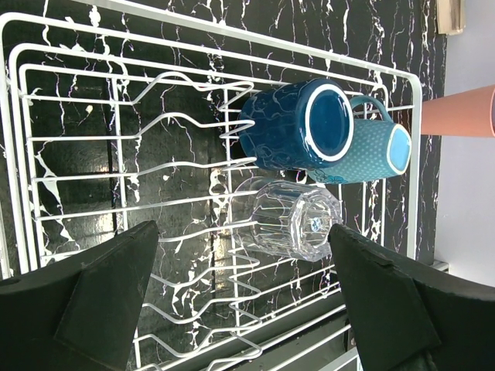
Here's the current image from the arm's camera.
**Question:** What's the horizontal offset of the dish rack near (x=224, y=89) from the tool tip in this view, in mm? No need to be exact. Say it as you would aloud.
**Answer:** twenty-six millimetres left

**Question:** Determine whether the light teal cup near (x=379, y=154) is within 500 millimetres of the end-effector fingertips. Yes or no?
**Answer:** yes

**Question:** Check the distance from my fingertips to the dark blue cup near (x=303, y=129). In mm, please. No need to be exact. Say it as you would aloud.
**Answer:** one hundred thirty-seven millimetres

**Question:** What is the projected distance from the fingertips to the dish rack along the approach direction, in mm? No need to be exact. Say it as you would aloud.
**Answer:** two hundred fourteen millimetres

